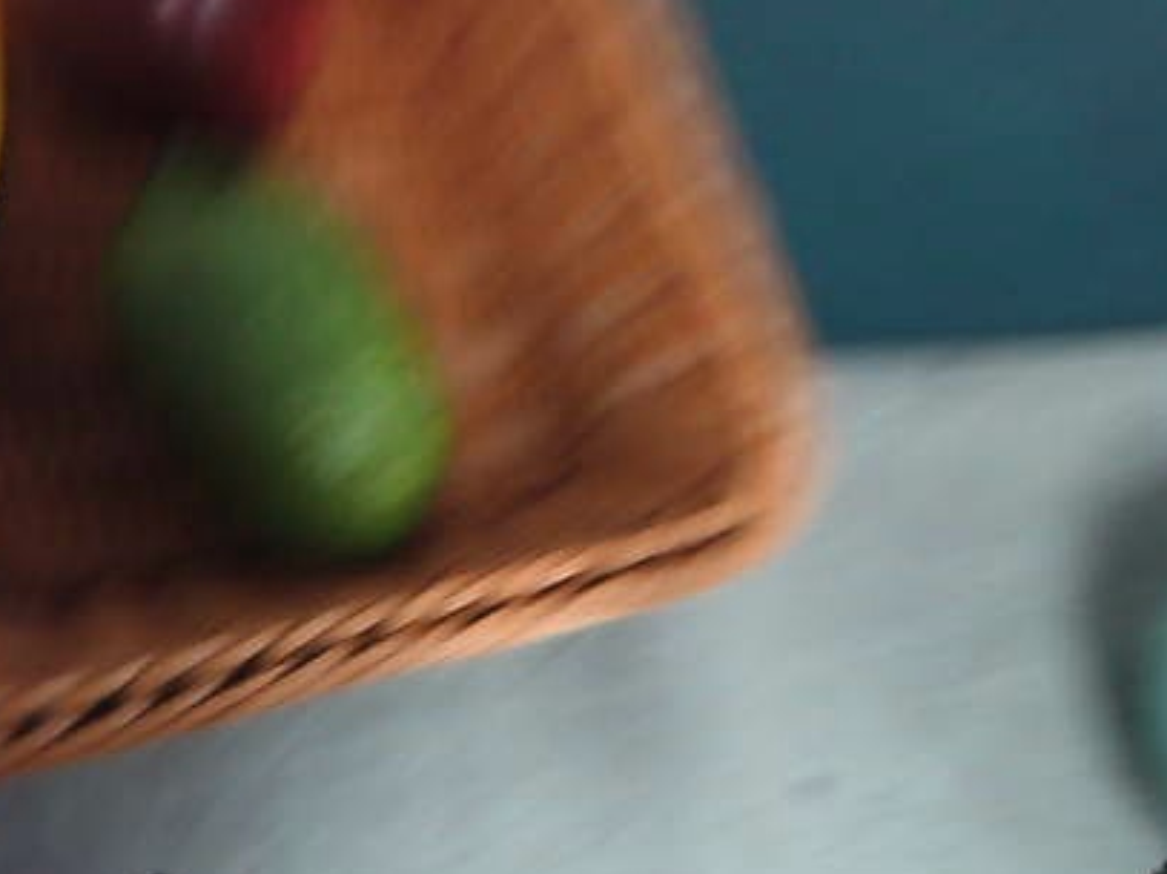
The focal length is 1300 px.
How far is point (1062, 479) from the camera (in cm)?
35.4
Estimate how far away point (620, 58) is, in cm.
27.4
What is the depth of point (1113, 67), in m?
0.39
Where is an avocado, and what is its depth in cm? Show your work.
Pixel: (282, 394)
Opposite edges: (154, 184), (416, 528)
Size in pixels = √((416 - 154)² + (528 - 184)²) = 432 px
Physical size ≈ 7.6 cm
Depth = focal length · physical size / size in pixels = 1300 · 7.6 / 432 = 22.9 cm
